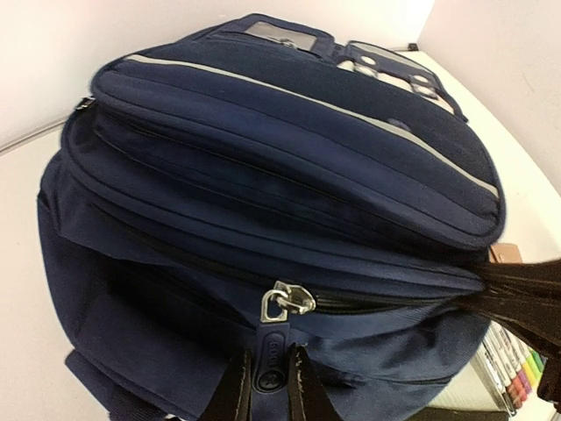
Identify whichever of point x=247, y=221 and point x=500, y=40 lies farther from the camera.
Point x=500, y=40.

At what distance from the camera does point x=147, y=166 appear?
0.122 m.

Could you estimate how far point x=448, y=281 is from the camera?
0.105 m.

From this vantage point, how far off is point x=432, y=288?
0.107 m.

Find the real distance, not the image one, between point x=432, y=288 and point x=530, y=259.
0.394 m.

